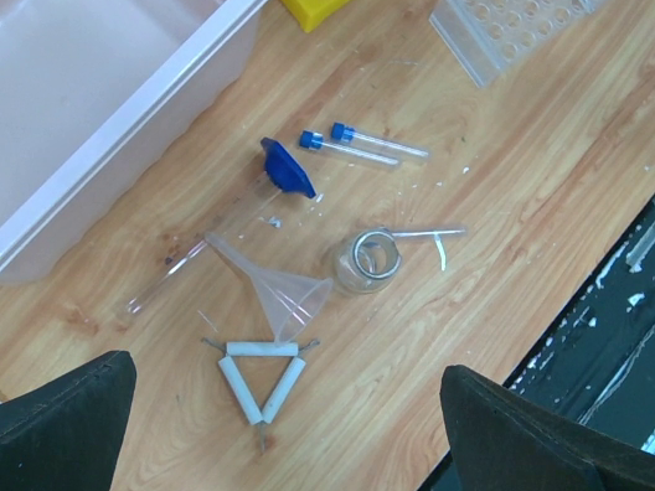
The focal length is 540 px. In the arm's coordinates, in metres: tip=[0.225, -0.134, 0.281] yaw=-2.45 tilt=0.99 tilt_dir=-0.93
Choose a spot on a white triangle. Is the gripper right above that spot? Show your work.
White triangle: pixel (259, 351)
Where the gripper would land: (263, 364)
Error right in the image ≈ -0.002 m
Error up in the image ≈ 0.010 m
Image right, in the arm's axes = (cos(yaw), sin(yaw)) = (cos(-2.45), sin(-2.45)) = (-0.770, -0.638)
Image up, in the arm's axes = (-sin(yaw), cos(yaw)) = (0.638, -0.770)
Move = error right × image right + error up × image up = -0.002 × (-0.770, -0.638) + 0.010 × (0.638, -0.770) = (0.008, -0.006) m
Goal = tip + move = (0.225, -0.134) + (0.008, -0.006) = (0.233, -0.140) m
Distance to move = √(0.008² + (-0.006)²) = 0.010 m
Lined up (within 0.02 m)? 0.010 < 0.02, so yes
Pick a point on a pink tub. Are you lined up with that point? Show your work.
Pink tub: pixel (112, 149)
Where the gripper would land: (263, 364)
Error right in the image ≈ -0.084 m
Error up in the image ≈ 0.110 m
Image right, in the arm's axes = (cos(yaw), sin(yaw)) = (cos(-2.45), sin(-2.45)) = (-0.770, -0.638)
Image up, in the arm's axes = (-sin(yaw), cos(yaw)) = (0.638, -0.770)
Move = error right × image right + error up × image up = -0.084 × (-0.770, -0.638) + 0.110 × (0.638, -0.770) = (0.135, -0.031) m
Goal = tip + move = (0.225, -0.134) + (0.135, -0.031) = (0.360, -0.165) m
Distance to move = √(0.135² + (-0.031)²) = 0.139 m
Lined up (within 0.02 m)? 0.139 ≥ 0.02, so no
